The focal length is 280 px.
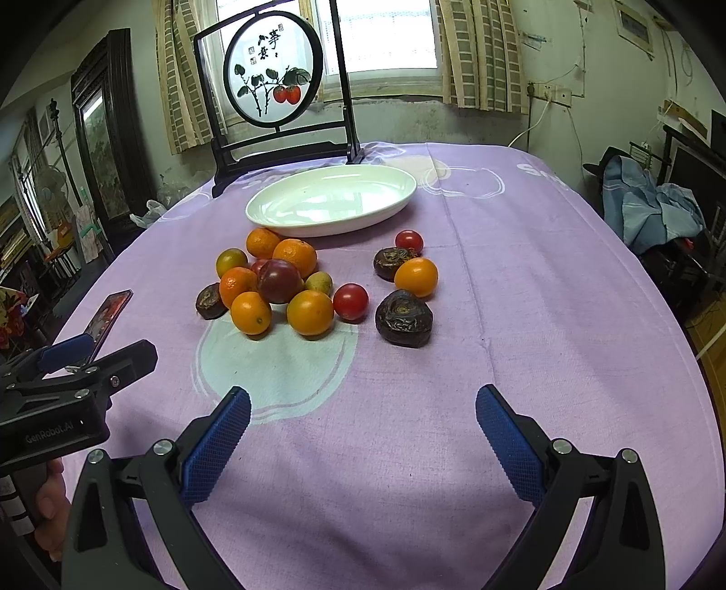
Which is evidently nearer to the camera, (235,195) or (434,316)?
(434,316)

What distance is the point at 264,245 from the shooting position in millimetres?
302

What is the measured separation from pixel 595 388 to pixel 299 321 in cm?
24.2

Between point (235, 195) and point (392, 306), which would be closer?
point (392, 306)

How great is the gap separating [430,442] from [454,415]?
0.080 feet

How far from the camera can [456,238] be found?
0.312 m

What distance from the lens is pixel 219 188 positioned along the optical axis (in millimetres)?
577

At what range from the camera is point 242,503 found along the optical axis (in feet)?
0.437

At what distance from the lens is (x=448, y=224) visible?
337 millimetres

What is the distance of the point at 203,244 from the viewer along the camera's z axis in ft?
1.252

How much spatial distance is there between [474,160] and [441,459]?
0.559 metres

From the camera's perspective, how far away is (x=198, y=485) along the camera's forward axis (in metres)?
0.059

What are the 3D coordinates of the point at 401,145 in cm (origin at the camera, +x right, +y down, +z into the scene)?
(8.9, -39.8, 59.7)

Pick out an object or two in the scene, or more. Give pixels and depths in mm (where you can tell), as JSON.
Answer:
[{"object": "dark red plum", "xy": [278, 280], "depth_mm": 214}, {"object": "empty white oval plate", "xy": [389, 207], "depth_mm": 310}, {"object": "phone", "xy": [108, 315]}, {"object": "black-framed decorative screen", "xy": [277, 91], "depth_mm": 444}]

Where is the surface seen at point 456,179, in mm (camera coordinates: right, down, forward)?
(160, -227, 433)

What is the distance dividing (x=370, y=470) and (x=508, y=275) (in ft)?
0.719

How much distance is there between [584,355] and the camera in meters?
0.175

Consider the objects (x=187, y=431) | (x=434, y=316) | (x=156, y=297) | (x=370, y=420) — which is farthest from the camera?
(x=156, y=297)
